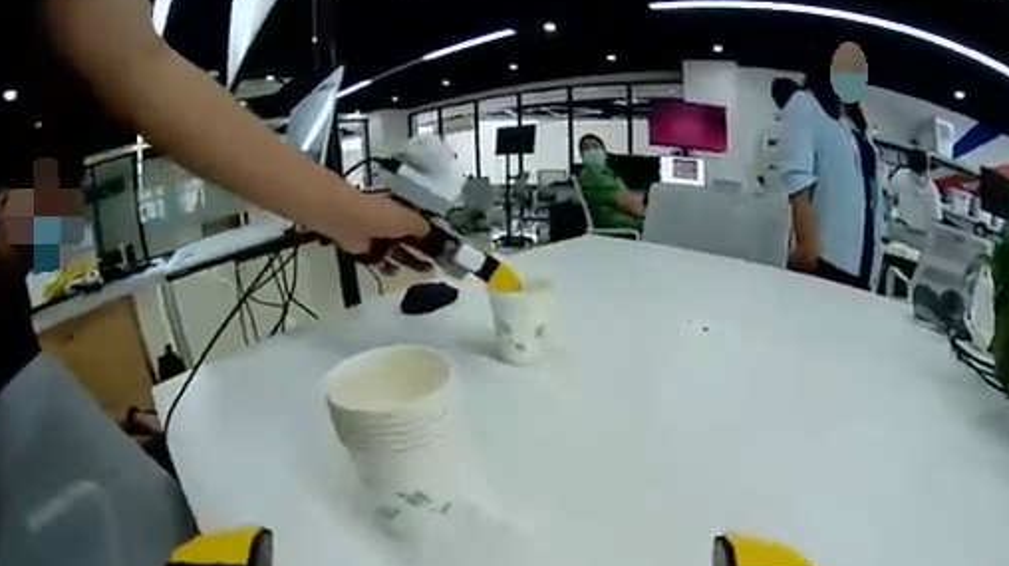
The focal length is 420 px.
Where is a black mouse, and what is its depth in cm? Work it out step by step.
Position in the image: (422, 298)
Edge pixels: (402, 298), (455, 298)
Size in pixels = 455 - 402 = 53 px
Actual size ≈ 8.6 cm
Distance = focal length × actual size / size in pixels = 420 × 8.6 / 53 = 68.2 cm
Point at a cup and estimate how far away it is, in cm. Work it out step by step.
Position in the image: (519, 312)
Edge pixels: (493, 321), (549, 321)
Size in pixels = 549 - 493 = 56 px
Actual size ≈ 6.1 cm
Distance = focal length × actual size / size in pixels = 420 × 6.1 / 56 = 45.8 cm
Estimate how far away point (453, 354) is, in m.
0.500
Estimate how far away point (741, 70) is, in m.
3.292
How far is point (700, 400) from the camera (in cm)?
37.8
